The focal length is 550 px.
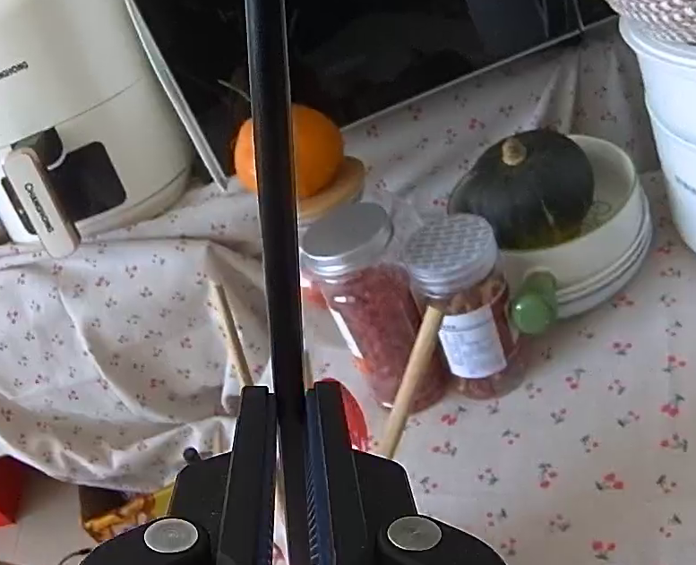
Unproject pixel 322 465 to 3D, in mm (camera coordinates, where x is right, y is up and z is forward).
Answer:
(-4, -28, 100)

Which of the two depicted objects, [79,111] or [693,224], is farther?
[79,111]

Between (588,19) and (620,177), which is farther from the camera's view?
(588,19)

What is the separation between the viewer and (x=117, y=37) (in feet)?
2.05

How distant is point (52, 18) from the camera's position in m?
0.57

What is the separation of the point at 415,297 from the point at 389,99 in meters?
0.25

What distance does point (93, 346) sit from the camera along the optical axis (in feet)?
2.21

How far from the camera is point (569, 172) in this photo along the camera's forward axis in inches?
18.21

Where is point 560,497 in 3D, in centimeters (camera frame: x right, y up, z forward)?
(12.9, -13.1, 37.3)

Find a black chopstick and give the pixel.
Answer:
(264, 53)

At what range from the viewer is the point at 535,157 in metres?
0.47

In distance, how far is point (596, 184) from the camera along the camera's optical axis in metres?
0.48

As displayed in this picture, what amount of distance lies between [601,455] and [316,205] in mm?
272

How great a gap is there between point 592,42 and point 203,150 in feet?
1.37

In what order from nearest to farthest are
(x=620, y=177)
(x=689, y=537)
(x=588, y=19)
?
1. (x=689, y=537)
2. (x=620, y=177)
3. (x=588, y=19)

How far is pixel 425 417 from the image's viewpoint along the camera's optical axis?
0.46 metres

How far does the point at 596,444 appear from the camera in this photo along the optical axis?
1.285 ft

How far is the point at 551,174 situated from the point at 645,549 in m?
0.27
